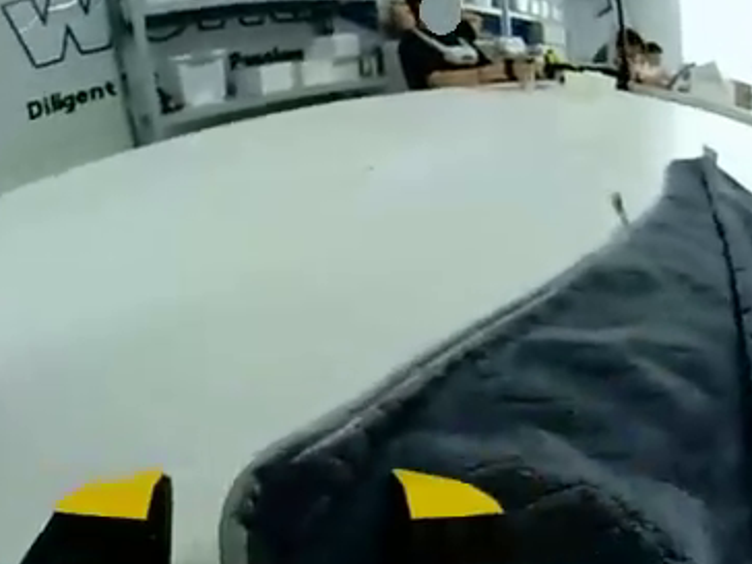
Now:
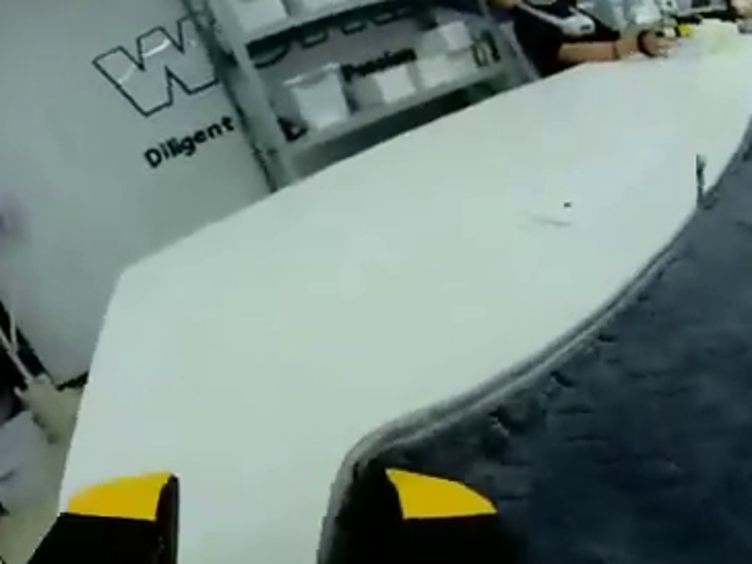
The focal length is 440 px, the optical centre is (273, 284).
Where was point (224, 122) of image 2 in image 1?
[107, 87]
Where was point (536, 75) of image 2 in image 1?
[406, 89]
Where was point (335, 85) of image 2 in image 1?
[220, 70]
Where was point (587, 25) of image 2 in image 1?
[470, 56]
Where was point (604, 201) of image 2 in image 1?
[406, 172]
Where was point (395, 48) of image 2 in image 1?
[286, 46]
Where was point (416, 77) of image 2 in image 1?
[298, 75]
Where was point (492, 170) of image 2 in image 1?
[327, 147]
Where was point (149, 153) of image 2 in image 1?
[31, 105]
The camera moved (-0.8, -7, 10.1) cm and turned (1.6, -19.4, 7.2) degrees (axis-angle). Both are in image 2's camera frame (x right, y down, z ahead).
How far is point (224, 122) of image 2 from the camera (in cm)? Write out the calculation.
Match in image 1: (107, 87)
Lens distortion: too large to triangulate
Depth by eye ~ 240.3 cm
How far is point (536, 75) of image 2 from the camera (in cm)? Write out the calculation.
Match in image 1: (406, 89)
Lens distortion: too large to triangulate
Depth by eye ~ 126.4 cm
